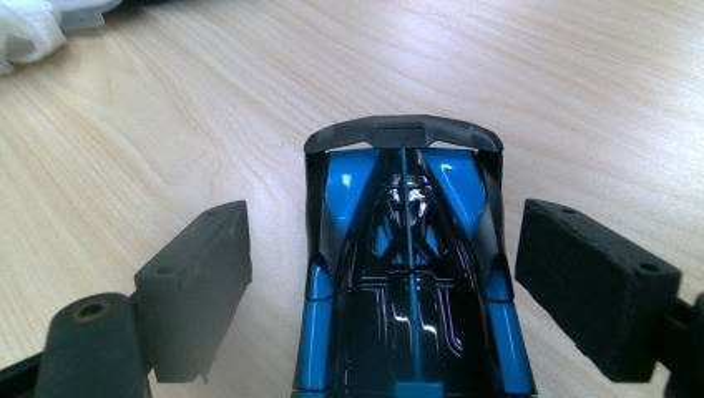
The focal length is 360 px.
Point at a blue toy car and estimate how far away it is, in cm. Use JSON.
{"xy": [412, 329], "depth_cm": 7.6}
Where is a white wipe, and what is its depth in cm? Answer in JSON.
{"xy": [30, 17], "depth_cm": 19.4}
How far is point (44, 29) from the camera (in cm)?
19.9
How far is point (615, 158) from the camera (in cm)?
15.7
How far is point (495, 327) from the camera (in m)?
0.084
